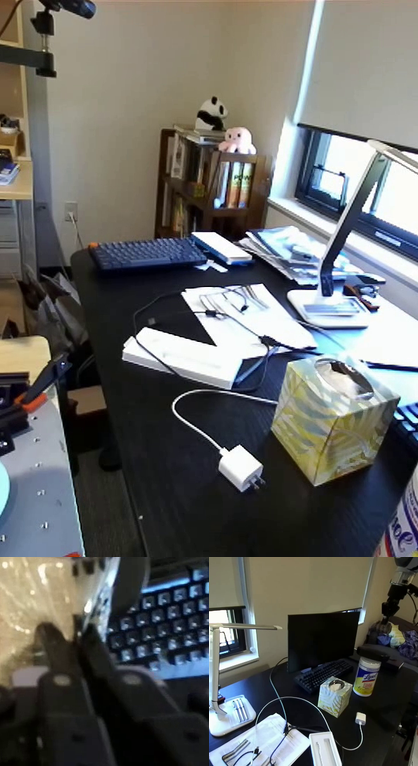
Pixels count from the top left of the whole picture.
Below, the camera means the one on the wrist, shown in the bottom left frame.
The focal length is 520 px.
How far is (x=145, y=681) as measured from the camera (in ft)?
0.445

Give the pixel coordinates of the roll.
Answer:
[43,574]

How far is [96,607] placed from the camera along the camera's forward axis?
0.167 meters

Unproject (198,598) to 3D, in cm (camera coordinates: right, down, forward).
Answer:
(10.4, -7.4, 62.8)

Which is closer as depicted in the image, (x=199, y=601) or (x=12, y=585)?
(x=12, y=585)

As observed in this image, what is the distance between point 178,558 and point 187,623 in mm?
76

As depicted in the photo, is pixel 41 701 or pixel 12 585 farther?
pixel 12 585

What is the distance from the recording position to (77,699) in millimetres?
123

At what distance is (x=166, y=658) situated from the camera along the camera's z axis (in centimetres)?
64.5

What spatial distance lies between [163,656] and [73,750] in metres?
0.551

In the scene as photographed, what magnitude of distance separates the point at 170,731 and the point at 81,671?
0.053 metres

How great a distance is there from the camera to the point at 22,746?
124mm

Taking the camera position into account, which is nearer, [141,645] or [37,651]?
[37,651]

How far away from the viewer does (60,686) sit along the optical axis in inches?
5.03

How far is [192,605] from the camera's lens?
0.627m

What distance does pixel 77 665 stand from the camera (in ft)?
0.511

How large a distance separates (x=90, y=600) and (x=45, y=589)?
0.048 ft

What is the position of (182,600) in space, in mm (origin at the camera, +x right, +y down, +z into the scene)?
(86, -71, 622)
